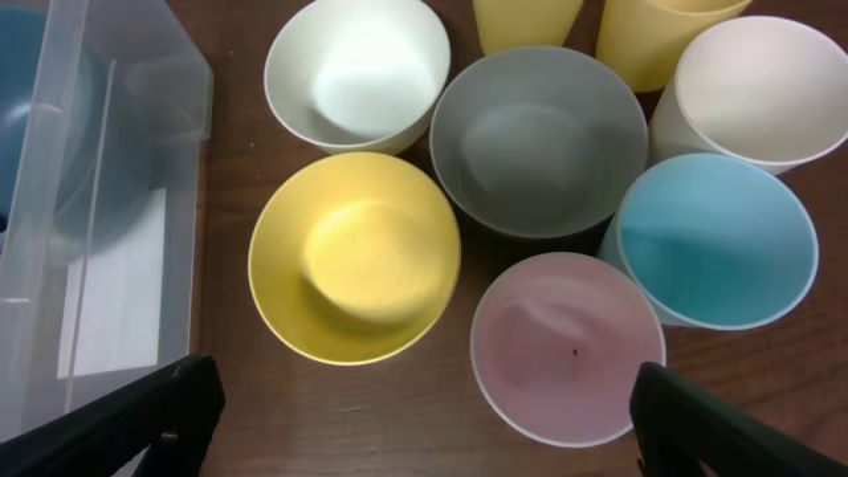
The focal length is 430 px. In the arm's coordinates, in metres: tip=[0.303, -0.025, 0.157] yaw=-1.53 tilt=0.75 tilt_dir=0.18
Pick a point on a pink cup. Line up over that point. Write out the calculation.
Pink cup: pixel (566, 331)
Going straight down, the gripper lands at: (458, 381)
Error right in the image: about 0.063 m
Error up in the image: about 0.027 m
Image right, in the arm's axes = (cos(yaw), sin(yaw)) = (cos(-1.53), sin(-1.53)) = (0.041, -0.999)
Image up, in the arm's axes = (-sin(yaw), cos(yaw)) = (0.999, 0.041)
Move = error right * image right + error up * image up = 0.063 * (0.041, -0.999) + 0.027 * (0.999, 0.041) = (0.030, -0.062) m
Target = tip + move = (0.303, -0.025) + (0.030, -0.062) = (0.333, -0.087) m
Length of the move = sqrt(0.030^2 + (-0.062)^2) = 0.069 m
Lined up before the move (within 0.02 m)? 0.069 >= 0.02, so no
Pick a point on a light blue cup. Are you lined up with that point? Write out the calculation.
Light blue cup: pixel (710, 240)
Going straight down, the gripper lands at: (458, 381)
Error right in the image: about 0.139 m
Error up in the image: about 0.072 m
Image right, in the arm's axes = (cos(yaw), sin(yaw)) = (cos(-1.53), sin(-1.53)) = (0.041, -0.999)
Image up, in the arm's axes = (-sin(yaw), cos(yaw)) = (0.999, 0.041)
Move = error right * image right + error up * image up = 0.139 * (0.041, -0.999) + 0.072 * (0.999, 0.041) = (0.078, -0.136) m
Target = tip + move = (0.303, -0.025) + (0.078, -0.136) = (0.381, -0.161) m
Length of the move = sqrt(0.078^2 + (-0.136)^2) = 0.157 m
Lined up (within 0.02 m)? 0.157 >= 0.02, so no
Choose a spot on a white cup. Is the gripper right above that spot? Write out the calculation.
White cup: pixel (358, 64)
Going straight down, the gripper lands at: (458, 381)
Error right in the image: about -0.068 m
Error up in the image: about 0.221 m
Image right, in the arm's axes = (cos(yaw), sin(yaw)) = (cos(-1.53), sin(-1.53)) = (0.041, -0.999)
Image up, in the arm's axes = (-sin(yaw), cos(yaw)) = (0.999, 0.041)
Move = error right * image right + error up * image up = -0.068 * (0.041, -0.999) + 0.221 * (0.999, 0.041) = (0.218, 0.077) m
Target = tip + move = (0.303, -0.025) + (0.218, 0.077) = (0.521, 0.052) m
Length of the move = sqrt(0.218^2 + 0.077^2) = 0.231 m
Lined up (within 0.02 m)? 0.231 >= 0.02, so no
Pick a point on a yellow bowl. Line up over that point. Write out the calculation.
Yellow bowl: pixel (354, 257)
Going straight down, the gripper lands at: (458, 381)
Error right in the image: about -0.065 m
Error up in the image: about 0.076 m
Image right, in the arm's axes = (cos(yaw), sin(yaw)) = (cos(-1.53), sin(-1.53)) = (0.041, -0.999)
Image up, in the arm's axes = (-sin(yaw), cos(yaw)) = (0.999, 0.041)
Move = error right * image right + error up * image up = -0.065 * (0.041, -0.999) + 0.076 * (0.999, 0.041) = (0.073, 0.068) m
Target = tip + move = (0.303, -0.025) + (0.073, 0.068) = (0.376, 0.043) m
Length of the move = sqrt(0.073^2 + 0.068^2) = 0.100 m
Lined up before the move (within 0.02 m)? 0.100 >= 0.02, so no
